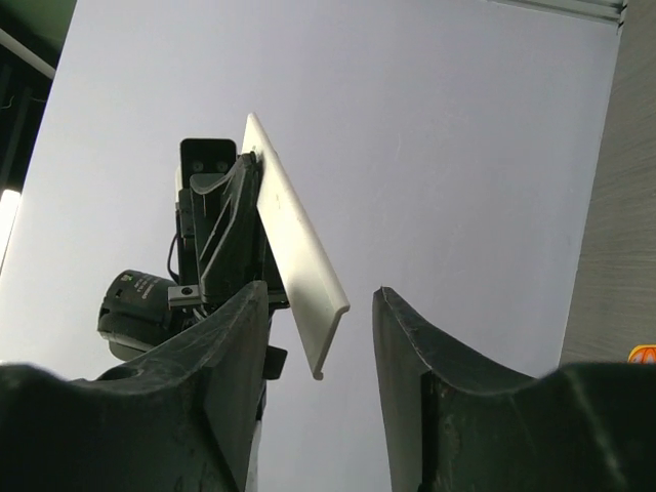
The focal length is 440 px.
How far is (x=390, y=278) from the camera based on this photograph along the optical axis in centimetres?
75.3

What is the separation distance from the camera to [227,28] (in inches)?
31.34

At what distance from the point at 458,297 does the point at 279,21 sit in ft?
1.908

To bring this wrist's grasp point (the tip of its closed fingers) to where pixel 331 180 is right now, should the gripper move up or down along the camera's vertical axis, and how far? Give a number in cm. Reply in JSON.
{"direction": "up", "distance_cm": 13.0}

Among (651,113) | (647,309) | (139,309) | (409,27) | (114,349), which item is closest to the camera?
(139,309)

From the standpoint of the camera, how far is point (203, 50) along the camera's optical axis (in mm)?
794

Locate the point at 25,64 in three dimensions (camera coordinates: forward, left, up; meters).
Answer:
(3.072, 2.116, 1.271)

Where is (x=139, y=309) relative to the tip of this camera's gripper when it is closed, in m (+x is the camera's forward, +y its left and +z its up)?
(0.169, 0.133, -0.028)

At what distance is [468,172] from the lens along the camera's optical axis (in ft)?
2.489

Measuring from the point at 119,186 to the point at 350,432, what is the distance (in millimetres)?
583

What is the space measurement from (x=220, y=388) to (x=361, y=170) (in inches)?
27.98

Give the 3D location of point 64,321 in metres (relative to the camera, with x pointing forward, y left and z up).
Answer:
(0.763, 0.458, -0.131)

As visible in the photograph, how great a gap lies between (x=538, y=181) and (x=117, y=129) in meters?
0.742

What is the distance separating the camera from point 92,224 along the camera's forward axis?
77.6 centimetres

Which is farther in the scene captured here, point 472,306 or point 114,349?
point 472,306

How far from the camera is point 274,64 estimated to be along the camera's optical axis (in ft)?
2.586

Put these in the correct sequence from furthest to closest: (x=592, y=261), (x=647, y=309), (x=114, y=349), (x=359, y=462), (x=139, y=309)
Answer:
1. (x=359, y=462)
2. (x=592, y=261)
3. (x=647, y=309)
4. (x=114, y=349)
5. (x=139, y=309)

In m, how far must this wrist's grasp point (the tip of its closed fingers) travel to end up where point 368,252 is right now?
0.612

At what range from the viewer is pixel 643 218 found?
1.739 feet

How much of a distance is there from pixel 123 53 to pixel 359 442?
0.799 meters

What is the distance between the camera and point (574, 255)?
0.740 m

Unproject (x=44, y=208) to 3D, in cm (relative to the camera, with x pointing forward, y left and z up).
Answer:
(77.9, 50.2, 6.6)

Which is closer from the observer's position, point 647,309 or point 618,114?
point 647,309

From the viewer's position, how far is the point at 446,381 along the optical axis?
0.070 metres

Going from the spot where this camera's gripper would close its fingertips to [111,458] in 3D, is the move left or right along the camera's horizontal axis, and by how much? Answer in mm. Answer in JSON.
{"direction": "left", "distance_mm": 20}

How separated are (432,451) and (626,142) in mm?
686

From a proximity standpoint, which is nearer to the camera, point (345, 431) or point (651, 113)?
point (651, 113)
